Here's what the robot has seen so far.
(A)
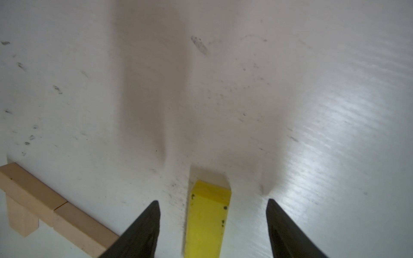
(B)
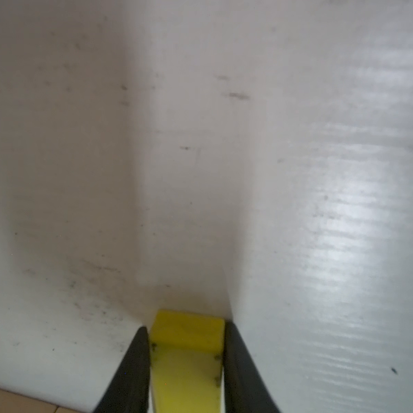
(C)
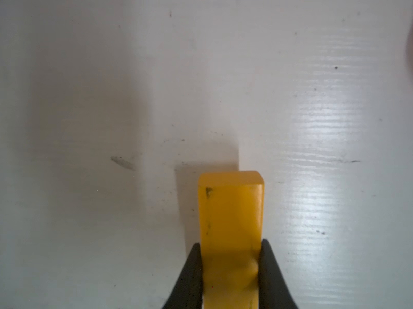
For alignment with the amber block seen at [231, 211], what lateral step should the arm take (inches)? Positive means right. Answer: 0.1
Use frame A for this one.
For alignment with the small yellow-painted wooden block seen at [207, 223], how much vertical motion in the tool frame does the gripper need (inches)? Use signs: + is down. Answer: 0.7
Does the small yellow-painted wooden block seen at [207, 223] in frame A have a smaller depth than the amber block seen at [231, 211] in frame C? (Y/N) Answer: N.
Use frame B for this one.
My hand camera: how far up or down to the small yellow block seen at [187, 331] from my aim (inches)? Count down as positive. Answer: -0.3
